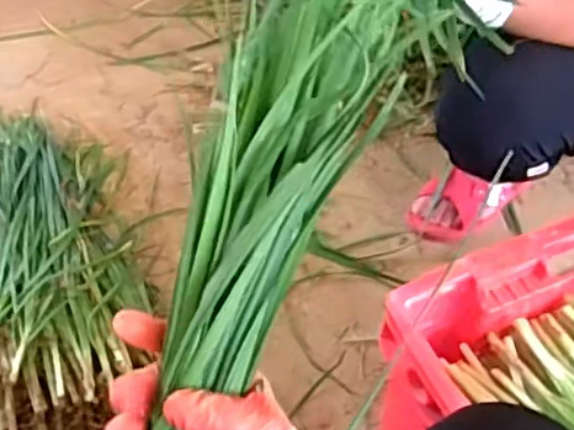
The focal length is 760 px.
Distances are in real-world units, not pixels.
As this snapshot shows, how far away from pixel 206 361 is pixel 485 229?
0.78m

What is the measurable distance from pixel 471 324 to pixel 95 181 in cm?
66.4

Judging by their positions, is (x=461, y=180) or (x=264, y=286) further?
(x=461, y=180)

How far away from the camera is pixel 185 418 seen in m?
0.40

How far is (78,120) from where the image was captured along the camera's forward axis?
49.28 inches

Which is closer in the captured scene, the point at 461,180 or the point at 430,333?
the point at 430,333

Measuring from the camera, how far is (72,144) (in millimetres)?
1191

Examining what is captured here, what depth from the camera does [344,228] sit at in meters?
1.13

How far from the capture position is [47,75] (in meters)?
1.32

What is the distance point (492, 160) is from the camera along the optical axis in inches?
34.17

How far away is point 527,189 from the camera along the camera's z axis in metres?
1.19

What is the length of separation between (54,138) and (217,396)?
2.917 ft

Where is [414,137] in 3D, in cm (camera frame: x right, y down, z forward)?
(20.2, -12.3, 124.2)

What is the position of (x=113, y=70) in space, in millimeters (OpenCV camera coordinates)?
(-308, -256, 1342)

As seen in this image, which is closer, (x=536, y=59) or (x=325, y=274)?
(x=536, y=59)

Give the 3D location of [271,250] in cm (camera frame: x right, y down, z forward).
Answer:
(-0.9, 2.1, 43.8)

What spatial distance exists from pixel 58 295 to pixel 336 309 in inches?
14.88

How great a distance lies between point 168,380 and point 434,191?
0.78 m

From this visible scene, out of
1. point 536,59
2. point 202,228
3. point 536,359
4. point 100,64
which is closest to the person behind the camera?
point 202,228

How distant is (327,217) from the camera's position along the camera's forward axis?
113.7 centimetres

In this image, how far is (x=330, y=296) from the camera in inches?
41.72

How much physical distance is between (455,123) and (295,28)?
46.3 centimetres

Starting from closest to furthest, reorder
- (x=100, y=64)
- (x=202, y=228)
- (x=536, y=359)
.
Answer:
(x=202, y=228) → (x=536, y=359) → (x=100, y=64)
